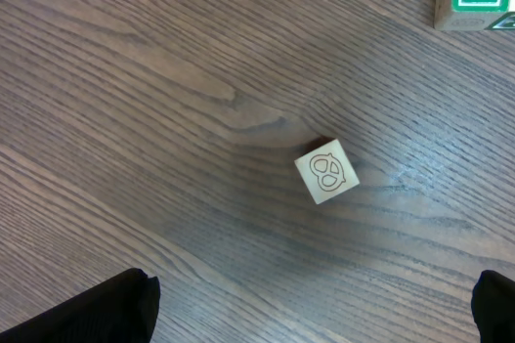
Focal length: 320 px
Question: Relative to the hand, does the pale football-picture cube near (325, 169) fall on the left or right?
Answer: right

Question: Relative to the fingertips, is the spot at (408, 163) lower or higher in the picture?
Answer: higher

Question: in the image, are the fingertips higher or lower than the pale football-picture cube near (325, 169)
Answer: lower

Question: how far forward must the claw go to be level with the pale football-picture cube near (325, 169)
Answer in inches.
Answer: 4.0 inches

